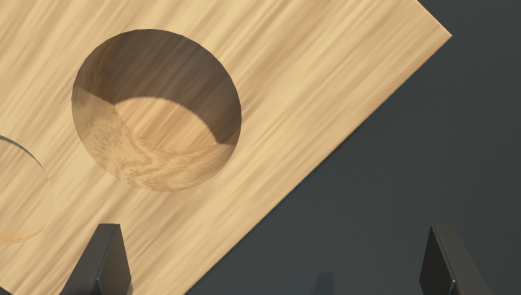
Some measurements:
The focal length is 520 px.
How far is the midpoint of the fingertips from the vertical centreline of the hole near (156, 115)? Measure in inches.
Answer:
2 inches.
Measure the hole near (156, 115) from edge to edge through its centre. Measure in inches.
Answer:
2 inches.
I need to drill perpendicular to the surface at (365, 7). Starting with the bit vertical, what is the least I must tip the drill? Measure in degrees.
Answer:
0 deg.
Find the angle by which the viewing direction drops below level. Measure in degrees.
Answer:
67 deg.
